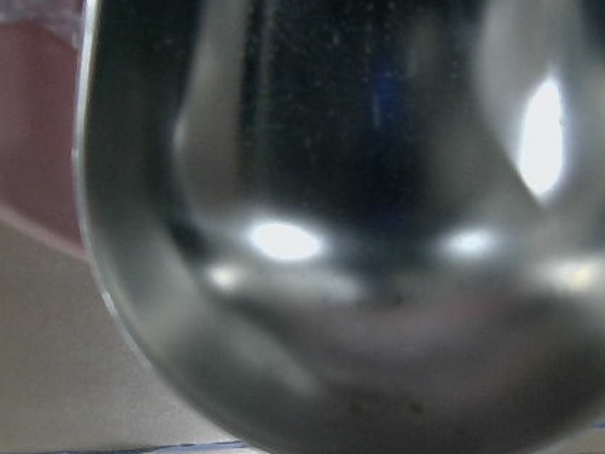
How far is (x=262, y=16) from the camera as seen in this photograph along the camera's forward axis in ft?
0.32

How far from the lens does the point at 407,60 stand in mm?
97

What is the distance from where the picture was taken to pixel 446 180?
98 millimetres

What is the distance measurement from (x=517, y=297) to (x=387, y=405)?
0.083 ft

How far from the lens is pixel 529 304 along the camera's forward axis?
0.10m

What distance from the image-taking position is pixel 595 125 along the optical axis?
3.84 inches

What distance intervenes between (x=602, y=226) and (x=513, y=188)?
0.047 ft

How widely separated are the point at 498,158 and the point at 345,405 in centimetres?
4.3

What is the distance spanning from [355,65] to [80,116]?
0.135 ft

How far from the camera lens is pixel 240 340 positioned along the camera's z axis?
0.10 metres

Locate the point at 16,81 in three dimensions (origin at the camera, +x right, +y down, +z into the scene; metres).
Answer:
(-0.055, -0.028, 0.131)

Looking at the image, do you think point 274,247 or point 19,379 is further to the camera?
point 19,379

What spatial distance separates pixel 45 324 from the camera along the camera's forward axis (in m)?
0.32

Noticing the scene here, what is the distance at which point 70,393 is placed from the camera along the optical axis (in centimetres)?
37.1

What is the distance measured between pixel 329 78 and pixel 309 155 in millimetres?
11

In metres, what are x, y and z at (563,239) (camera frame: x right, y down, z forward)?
(0.039, 0.002, 0.099)

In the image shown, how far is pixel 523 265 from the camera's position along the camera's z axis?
3.92 inches

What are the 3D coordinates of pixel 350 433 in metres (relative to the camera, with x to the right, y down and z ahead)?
(0.007, 0.030, 0.095)

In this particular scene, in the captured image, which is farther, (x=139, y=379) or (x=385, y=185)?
(x=139, y=379)

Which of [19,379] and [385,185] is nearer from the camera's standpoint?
[385,185]

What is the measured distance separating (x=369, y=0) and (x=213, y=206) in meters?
0.04
